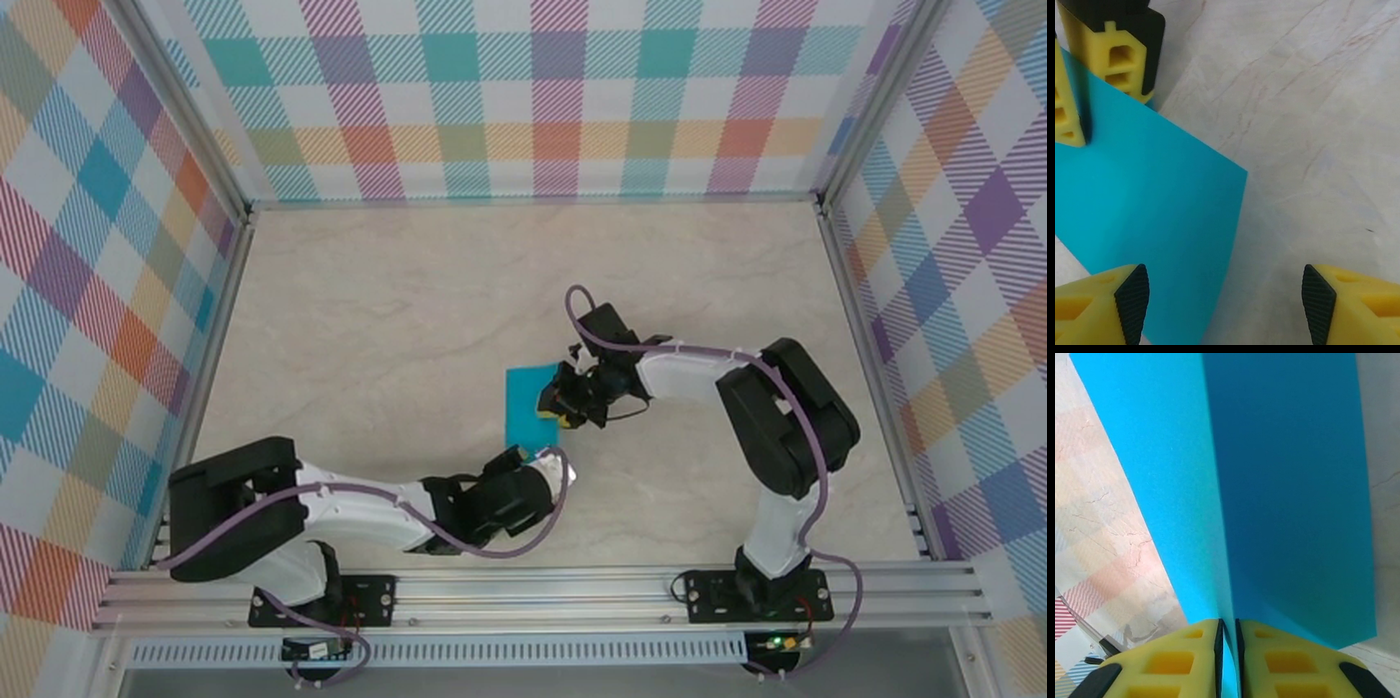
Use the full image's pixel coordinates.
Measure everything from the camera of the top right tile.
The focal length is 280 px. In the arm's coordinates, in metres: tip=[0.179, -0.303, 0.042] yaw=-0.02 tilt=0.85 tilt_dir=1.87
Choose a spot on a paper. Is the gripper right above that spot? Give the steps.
Paper: at (1139, 208)
Where the gripper would land: (1246, 278)
Error right in the picture ≈ -0.044 m
Error up in the picture ≈ 0.030 m
Picture right, in the arm's axes = (cos(yaw), sin(yaw)) = (cos(-0.02), sin(-0.02)) = (1.000, -0.020)
Picture up, in the arm's axes = (-sin(yaw), cos(yaw)) = (0.020, 1.000)
Move = error right × picture right + error up × picture up = -0.044 × (1.000, -0.020) + 0.030 × (0.020, 1.000) = (-0.043, 0.031) m
Goal = tip + move = (0.179, -0.303) + (-0.043, 0.031) = (0.136, -0.272) m
Distance to move = √((-0.043)² + 0.031²) = 0.053 m
Lined up (within 0.02 m)? 0.053 ≥ 0.02, so no
